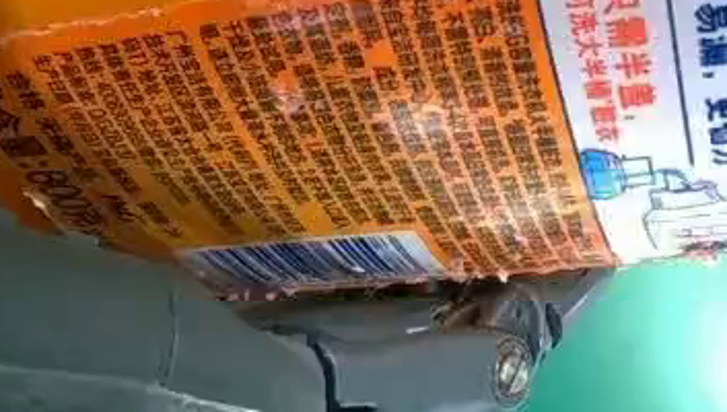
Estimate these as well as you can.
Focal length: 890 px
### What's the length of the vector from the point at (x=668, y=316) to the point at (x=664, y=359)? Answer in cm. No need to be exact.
~3 centimeters

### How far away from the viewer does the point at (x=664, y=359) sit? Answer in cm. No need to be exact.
~48 centimeters

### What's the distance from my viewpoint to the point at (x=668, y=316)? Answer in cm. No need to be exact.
~46 centimeters

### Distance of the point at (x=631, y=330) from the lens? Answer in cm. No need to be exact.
~45 centimeters

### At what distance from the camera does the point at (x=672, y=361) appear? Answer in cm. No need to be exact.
~48 centimeters

